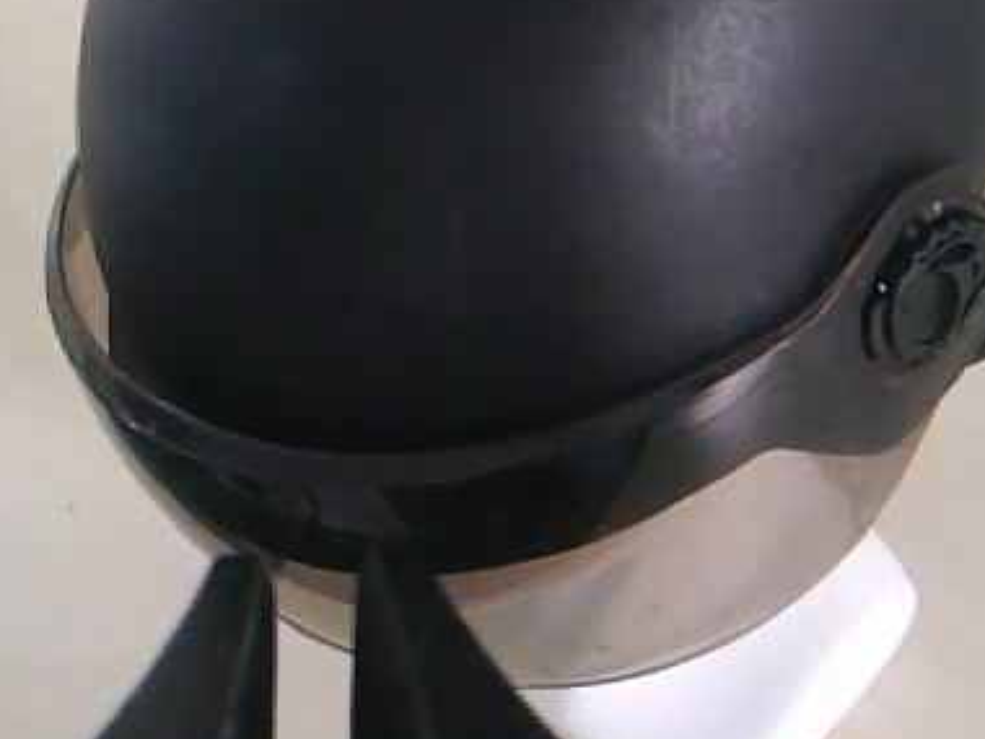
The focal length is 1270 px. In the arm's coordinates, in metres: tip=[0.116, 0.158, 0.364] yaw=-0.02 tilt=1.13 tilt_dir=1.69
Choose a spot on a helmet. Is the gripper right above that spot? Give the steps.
Helmet: at (537, 224)
Where the gripper would land: below the picture
Gap right in the picture ≈ 0.026 m
Gap up in the picture ≈ 0.106 m
Picture right, in the arm's axes = (cos(yaw), sin(yaw)) = (cos(-0.02), sin(-0.02)) = (1.000, -0.020)
Picture up, in the arm's axes = (-sin(yaw), cos(yaw)) = (0.020, 1.000)
Move = gap right × picture right + gap up × picture up = 0.026 × (1.000, -0.020) + 0.106 × (0.020, 1.000) = (0.028, 0.105) m
Target = tip + move = (0.116, 0.158) + (0.028, 0.105) = (0.144, 0.263) m
Distance to move = √(0.028² + 0.105²) = 0.109 m
Lined up (within 0.02 m)? 0.109 ≥ 0.02, so no
